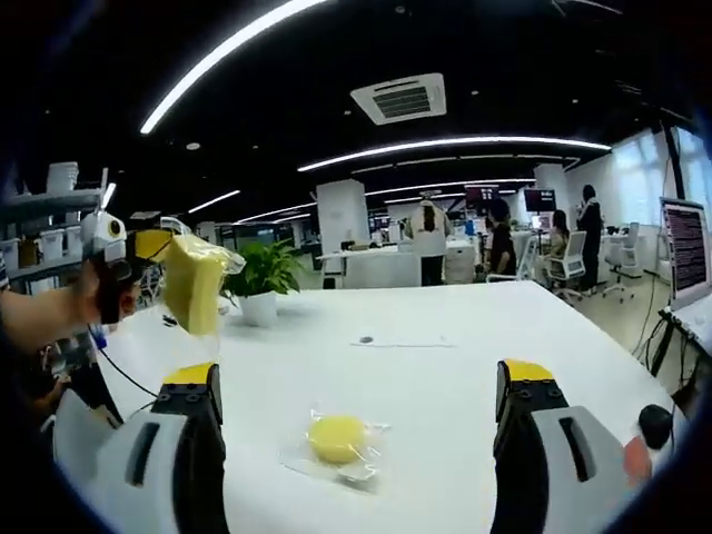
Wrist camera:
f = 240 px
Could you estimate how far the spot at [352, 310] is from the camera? around 89.2 centimeters
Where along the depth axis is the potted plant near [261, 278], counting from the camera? around 78.8 centimeters
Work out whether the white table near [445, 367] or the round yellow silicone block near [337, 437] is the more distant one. the white table
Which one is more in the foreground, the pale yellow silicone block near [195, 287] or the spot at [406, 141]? the pale yellow silicone block near [195, 287]
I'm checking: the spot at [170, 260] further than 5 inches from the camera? yes
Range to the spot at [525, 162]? around 424.0 centimeters
